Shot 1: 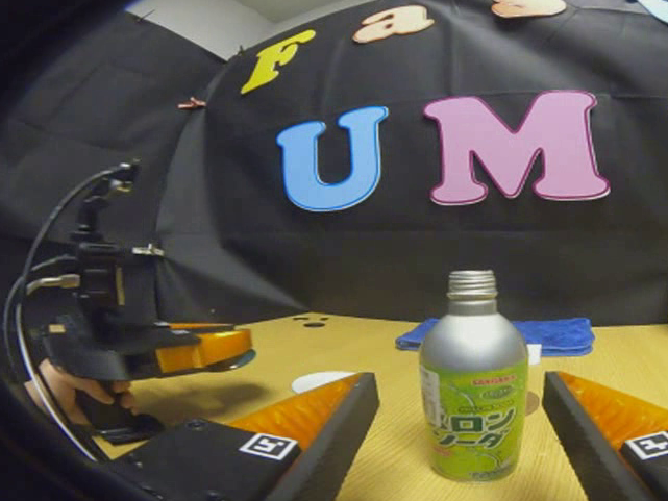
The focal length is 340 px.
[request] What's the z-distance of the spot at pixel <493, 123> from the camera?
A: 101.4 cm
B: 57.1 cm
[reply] B
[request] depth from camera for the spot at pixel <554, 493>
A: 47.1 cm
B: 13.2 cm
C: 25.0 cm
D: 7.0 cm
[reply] B
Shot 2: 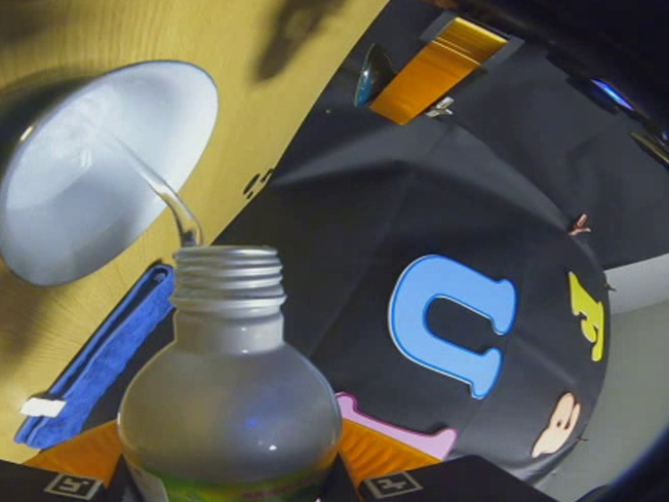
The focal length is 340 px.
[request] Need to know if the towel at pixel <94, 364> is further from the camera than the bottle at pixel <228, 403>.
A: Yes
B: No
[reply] A
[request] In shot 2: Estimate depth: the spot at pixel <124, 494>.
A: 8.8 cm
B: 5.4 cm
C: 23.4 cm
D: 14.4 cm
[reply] B
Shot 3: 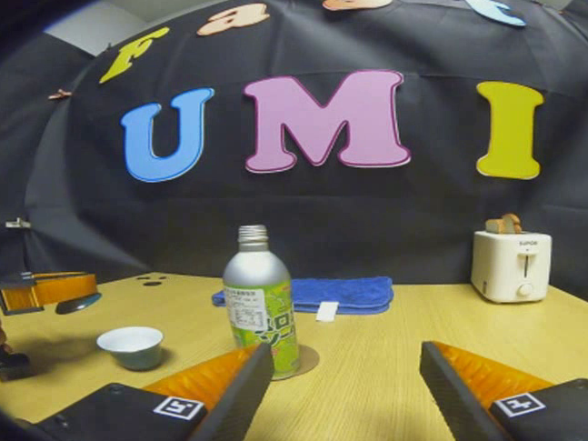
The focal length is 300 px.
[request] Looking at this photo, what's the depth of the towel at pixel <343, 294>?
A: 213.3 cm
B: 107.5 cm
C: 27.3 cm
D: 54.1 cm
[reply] D
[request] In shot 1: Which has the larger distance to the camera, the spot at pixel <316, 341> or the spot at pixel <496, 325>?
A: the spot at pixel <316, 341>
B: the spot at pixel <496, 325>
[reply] A
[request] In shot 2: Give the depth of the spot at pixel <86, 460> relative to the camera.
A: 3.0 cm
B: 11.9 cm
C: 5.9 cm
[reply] C
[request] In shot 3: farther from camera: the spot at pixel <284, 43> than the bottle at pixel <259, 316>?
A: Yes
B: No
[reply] A
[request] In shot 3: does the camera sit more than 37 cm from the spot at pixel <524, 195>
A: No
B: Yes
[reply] B
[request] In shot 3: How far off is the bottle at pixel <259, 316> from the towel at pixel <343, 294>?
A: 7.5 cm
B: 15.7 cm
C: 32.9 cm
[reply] C
